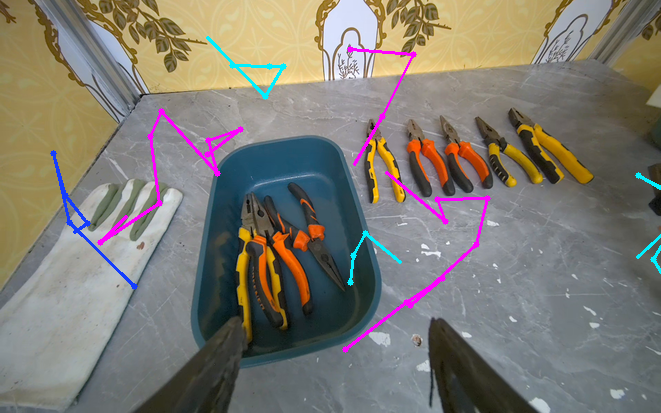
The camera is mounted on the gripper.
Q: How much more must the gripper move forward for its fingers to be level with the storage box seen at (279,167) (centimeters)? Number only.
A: 26.4
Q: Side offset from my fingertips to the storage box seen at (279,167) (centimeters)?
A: left 7.9
